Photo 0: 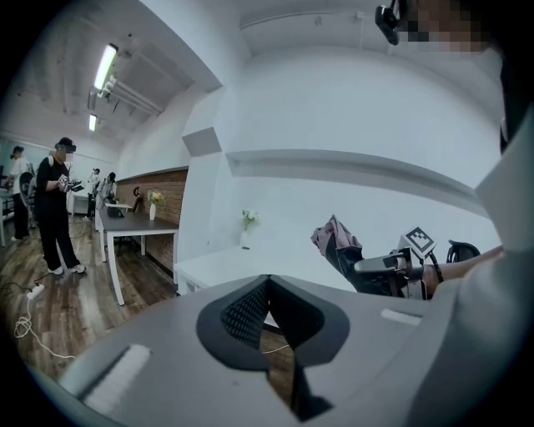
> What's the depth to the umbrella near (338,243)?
Around 236 millimeters.
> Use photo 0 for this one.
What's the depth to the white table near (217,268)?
Around 528 millimeters.
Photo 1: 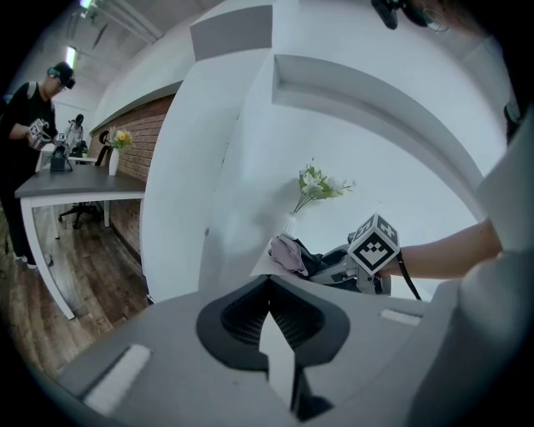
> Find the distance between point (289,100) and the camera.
Around 444 millimeters.
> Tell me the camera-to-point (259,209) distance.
Around 521 millimeters.
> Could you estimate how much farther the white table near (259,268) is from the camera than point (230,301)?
Around 211 millimeters.
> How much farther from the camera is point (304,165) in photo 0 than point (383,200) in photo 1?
465 millimeters.
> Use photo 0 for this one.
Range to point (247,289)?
Around 79 millimeters.
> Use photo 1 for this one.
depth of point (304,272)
Around 256 millimeters.
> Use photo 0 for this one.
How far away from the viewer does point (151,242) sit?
Around 1605 millimeters.
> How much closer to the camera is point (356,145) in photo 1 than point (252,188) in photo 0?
592 millimeters.
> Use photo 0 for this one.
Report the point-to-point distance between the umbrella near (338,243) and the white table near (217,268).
Around 507 millimeters.
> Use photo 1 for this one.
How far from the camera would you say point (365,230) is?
Around 189 millimeters.
